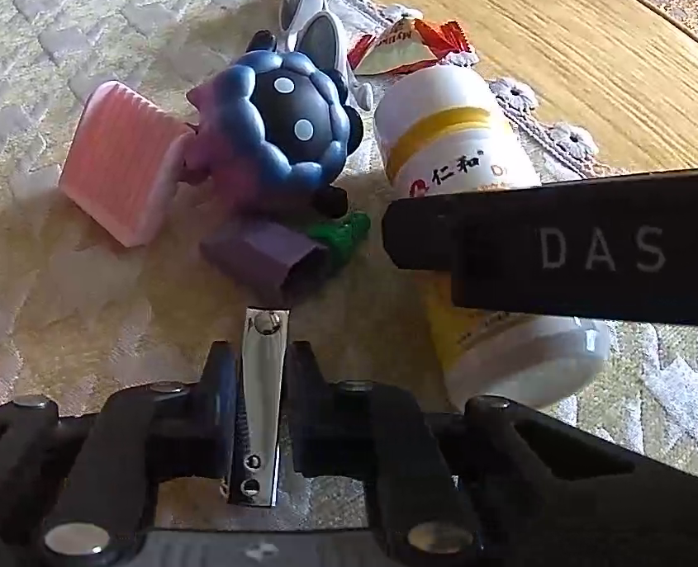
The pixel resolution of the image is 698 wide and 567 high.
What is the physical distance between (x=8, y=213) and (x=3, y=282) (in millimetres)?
30

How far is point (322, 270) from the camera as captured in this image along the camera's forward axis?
0.627 ft

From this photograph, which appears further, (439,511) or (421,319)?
(421,319)

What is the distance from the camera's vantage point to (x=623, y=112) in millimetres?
264

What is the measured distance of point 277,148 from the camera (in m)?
0.175

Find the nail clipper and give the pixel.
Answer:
(260, 386)

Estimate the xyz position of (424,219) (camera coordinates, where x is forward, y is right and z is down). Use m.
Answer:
(0.145, 0.018, -0.015)

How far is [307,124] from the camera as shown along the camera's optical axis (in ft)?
0.575

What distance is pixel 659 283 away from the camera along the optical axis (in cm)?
9.4

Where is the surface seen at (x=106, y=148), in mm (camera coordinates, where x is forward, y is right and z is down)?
(184, -77, -43)

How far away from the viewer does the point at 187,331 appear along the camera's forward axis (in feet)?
0.586

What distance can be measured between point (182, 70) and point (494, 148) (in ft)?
0.479

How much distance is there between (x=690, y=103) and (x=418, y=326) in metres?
0.208

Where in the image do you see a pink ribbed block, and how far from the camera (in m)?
(118,172), 0.183 m

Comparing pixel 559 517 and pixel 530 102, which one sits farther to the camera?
pixel 530 102

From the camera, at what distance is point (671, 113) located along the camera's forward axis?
269 mm

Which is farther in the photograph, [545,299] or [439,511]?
[545,299]

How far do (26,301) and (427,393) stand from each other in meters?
0.126

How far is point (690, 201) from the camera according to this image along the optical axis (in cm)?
8.5
